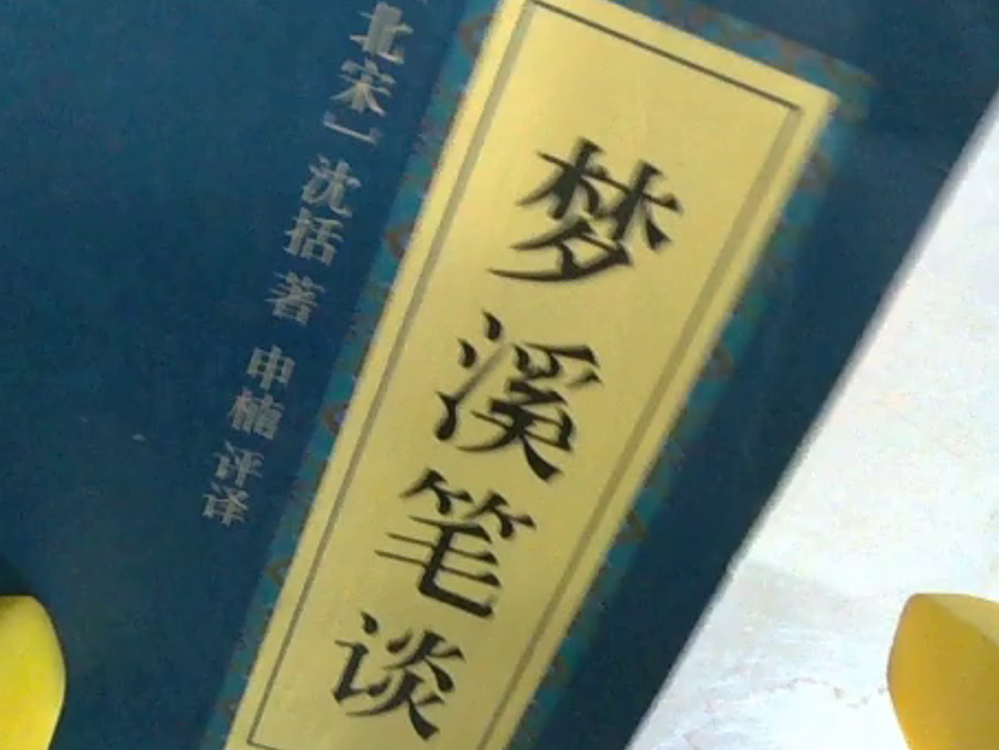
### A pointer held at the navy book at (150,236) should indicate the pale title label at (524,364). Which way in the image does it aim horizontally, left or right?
Right.

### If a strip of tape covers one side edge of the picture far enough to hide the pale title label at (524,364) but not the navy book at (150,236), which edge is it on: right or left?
Right.

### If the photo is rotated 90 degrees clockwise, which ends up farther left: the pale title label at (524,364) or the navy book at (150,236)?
The pale title label.

